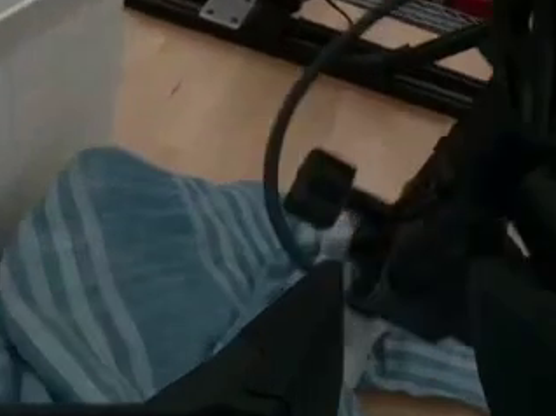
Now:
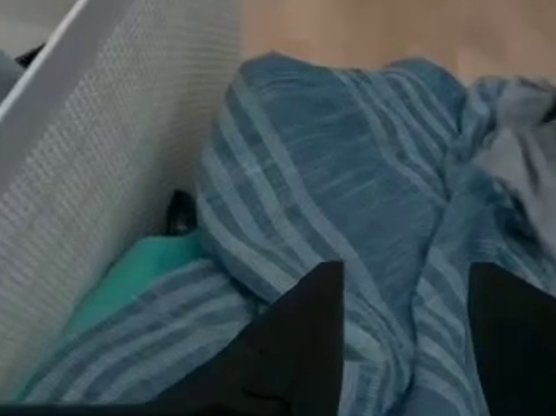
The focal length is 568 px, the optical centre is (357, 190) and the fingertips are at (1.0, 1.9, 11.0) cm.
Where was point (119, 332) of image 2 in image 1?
out of view
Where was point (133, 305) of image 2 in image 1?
out of view
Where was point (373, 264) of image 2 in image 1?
[154, 352]
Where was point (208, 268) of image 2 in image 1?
out of view
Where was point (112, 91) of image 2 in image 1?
out of view
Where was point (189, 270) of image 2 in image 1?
out of view
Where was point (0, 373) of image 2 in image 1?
out of view
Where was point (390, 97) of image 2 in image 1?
[223, 208]
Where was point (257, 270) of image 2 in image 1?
[32, 335]
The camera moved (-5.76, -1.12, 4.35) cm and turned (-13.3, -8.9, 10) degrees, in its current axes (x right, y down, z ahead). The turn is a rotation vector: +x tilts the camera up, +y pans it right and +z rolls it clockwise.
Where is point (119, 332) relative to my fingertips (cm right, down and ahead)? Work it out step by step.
Match in image 1: out of view, so can't triangulate
Depth by eye ≈ 22.9 cm
Right of the camera = (x - centre x) * depth / focal length = (119 - 357) * 22.9 / 568 = -9.6 cm
Down from the camera = (y - centre y) * depth / focal length = (332 - 190) * 22.9 / 568 = 5.7 cm
From the fingertips = (right, down, depth) - fingertips = (-9.6, 5.7, 22.9) - (1.0, 1.9, 11.0) = (-10.6, 3.8, 11.9) cm
Between the fingers? no
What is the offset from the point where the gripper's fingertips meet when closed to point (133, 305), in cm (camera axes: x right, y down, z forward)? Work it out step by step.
Match in image 1: out of view, so can't triangulate
Depth by eye ≈ 24.6 cm
Right of the camera = (x - centre x) * depth / focal length = (133 - 357) * 24.6 / 568 = -9.7 cm
Down from the camera = (y - centre y) * depth / focal length = (305 - 190) * 24.6 / 568 = 5.0 cm
From the fingertips = (right, down, depth) - fingertips = (-9.7, 5.0, 24.6) - (1.0, 1.9, 11.0) = (-10.7, 3.1, 13.6) cm
Between the fingers? no
